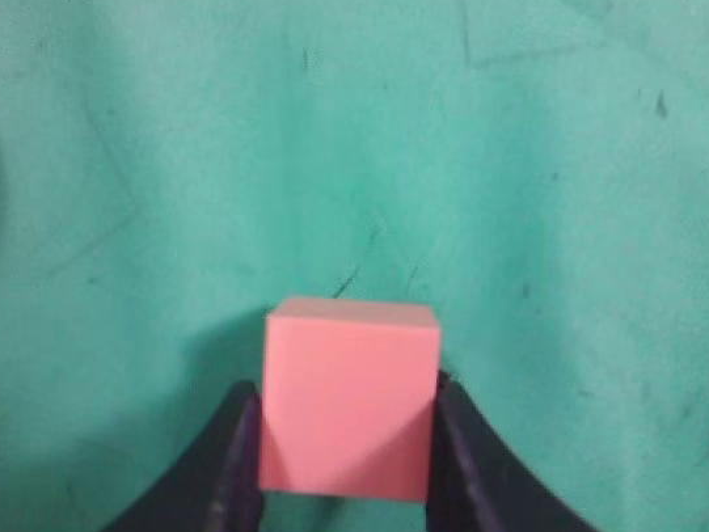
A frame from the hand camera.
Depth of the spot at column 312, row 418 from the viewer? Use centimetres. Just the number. 11.0
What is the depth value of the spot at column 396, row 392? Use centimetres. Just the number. 11.1
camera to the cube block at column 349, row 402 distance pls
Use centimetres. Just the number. 11.1
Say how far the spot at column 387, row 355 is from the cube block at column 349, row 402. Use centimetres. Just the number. 1.0
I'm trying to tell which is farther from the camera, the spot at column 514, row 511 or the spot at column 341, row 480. spot at column 341, row 480
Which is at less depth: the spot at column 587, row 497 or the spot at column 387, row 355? spot at column 387, row 355
